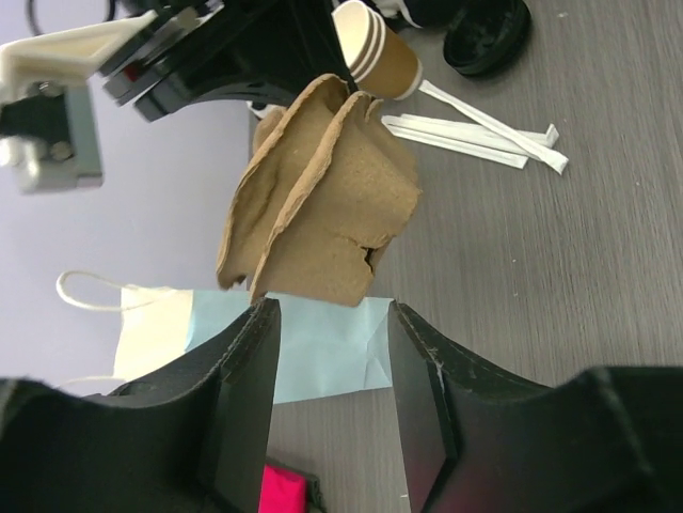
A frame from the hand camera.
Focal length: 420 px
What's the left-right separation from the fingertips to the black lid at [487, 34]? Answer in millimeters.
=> right by 164mm
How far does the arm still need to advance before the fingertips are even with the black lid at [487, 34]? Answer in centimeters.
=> 39.3cm
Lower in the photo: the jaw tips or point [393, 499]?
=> point [393, 499]
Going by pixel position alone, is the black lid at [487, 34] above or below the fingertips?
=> above
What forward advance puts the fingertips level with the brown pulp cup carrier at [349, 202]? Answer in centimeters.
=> 4.2cm
